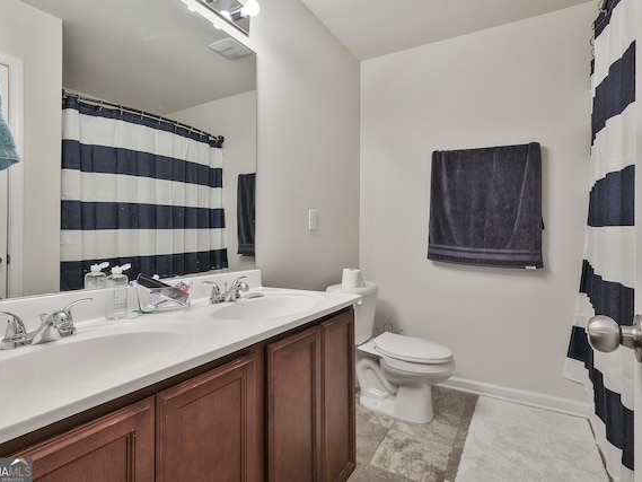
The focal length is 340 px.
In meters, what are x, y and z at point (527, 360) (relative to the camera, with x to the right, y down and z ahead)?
(1.30, 0.75, 2.12)

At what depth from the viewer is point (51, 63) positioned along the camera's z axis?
99 centimetres

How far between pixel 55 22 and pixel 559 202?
2495 millimetres

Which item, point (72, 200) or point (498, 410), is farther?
point (498, 410)

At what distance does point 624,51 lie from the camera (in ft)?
4.16

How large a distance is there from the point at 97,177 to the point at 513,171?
2.19 m

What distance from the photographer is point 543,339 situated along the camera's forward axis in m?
2.08

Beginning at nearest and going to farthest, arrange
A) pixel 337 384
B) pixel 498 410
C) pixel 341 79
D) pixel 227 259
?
pixel 337 384 < pixel 227 259 < pixel 498 410 < pixel 341 79

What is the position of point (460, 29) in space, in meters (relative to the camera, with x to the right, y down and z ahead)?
(0.92, -1.39, 2.22)

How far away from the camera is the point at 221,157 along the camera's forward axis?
1554mm

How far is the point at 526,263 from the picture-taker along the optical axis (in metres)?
2.06

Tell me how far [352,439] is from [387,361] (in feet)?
1.68

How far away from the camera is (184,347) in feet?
2.61

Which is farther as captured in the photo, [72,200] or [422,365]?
[422,365]

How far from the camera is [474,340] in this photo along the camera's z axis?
226 cm

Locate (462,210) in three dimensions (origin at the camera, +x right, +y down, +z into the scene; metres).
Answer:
(0.94, -0.20, 2.25)

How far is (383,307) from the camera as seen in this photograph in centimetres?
254

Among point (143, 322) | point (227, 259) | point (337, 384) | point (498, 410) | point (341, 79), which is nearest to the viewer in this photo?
point (143, 322)

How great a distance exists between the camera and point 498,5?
198 cm

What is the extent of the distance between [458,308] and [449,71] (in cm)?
163

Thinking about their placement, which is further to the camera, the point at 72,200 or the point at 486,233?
the point at 486,233

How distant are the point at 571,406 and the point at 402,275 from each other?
1240mm

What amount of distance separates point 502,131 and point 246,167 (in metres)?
1.66
